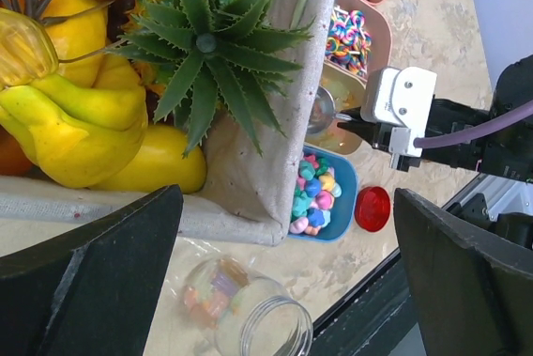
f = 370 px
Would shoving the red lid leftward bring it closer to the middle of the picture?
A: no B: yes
B
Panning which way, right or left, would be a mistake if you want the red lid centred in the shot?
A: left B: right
A
